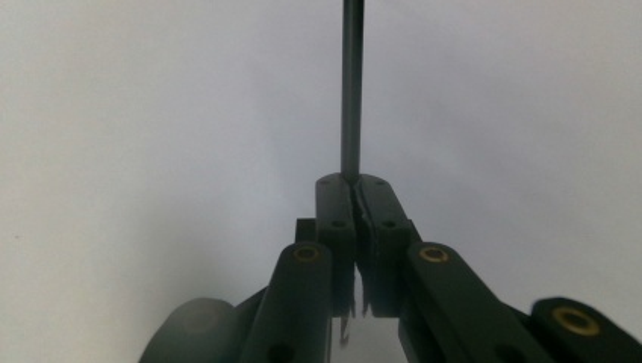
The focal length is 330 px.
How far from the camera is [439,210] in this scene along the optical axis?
15.8cm

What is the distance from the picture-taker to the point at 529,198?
0.159m

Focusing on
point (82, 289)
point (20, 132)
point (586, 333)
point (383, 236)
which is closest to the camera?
point (586, 333)

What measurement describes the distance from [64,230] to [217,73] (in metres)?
0.109

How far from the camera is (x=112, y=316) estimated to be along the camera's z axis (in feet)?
0.481

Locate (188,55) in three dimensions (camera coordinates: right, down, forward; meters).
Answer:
(-0.073, -0.070, 0.182)

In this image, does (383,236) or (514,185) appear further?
(514,185)

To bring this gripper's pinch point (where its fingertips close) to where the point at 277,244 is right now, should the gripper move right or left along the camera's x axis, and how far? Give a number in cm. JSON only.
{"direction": "left", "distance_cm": 2.9}

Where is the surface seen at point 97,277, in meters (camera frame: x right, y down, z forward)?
(-0.103, 0.045, 0.151)

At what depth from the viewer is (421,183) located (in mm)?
162

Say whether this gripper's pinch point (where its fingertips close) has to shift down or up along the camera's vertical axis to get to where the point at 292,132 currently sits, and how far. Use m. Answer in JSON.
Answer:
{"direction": "up", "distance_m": 0.031}

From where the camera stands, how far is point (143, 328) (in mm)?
145

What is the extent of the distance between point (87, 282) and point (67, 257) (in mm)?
16

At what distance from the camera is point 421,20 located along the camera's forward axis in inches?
7.37

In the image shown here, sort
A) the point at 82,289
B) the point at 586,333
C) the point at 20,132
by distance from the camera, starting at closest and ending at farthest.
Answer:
the point at 586,333 < the point at 82,289 < the point at 20,132

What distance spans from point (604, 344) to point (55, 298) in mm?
194

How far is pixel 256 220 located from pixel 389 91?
0.316 ft

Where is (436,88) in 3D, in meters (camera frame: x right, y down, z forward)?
(0.062, -0.049, 0.176)

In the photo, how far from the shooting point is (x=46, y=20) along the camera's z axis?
189mm

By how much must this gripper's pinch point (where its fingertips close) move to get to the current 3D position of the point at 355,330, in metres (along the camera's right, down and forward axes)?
(0.006, 0.058, 0.029)

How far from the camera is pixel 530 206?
158 mm

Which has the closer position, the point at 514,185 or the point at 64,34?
the point at 514,185

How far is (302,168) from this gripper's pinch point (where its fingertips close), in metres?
0.056

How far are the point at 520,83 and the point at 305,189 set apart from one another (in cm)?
12.9

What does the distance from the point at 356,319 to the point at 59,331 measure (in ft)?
0.432

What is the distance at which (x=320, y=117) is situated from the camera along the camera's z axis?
0.171 meters
